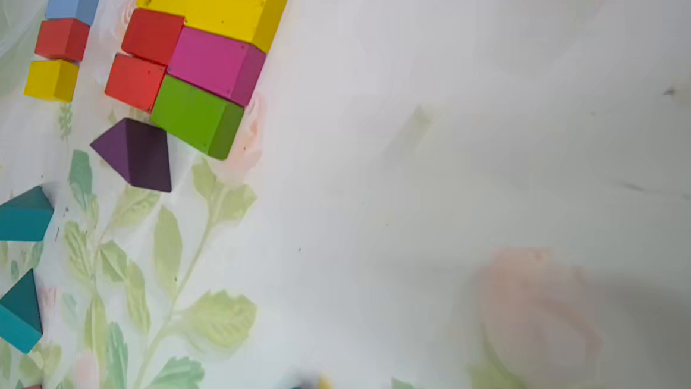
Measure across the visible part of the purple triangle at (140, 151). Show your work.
Real size ≈ 4.6 cm
Edge pixels: (113, 126), (170, 180)
Size in pixels = √((170 - 113)² + (180 - 126)²) = 79 px
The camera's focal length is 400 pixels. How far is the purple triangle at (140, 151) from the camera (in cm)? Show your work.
Distance = focal length · real size / size in pixels = 400 · 4.6 / 79 = 23.3 cm
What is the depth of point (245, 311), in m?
0.21
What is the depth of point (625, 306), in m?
0.12
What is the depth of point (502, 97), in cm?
15.2
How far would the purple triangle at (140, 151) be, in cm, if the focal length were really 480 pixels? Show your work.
Distance = focal length · real size / size in pixels = 480 · 4.6 / 79 = 27.9 cm
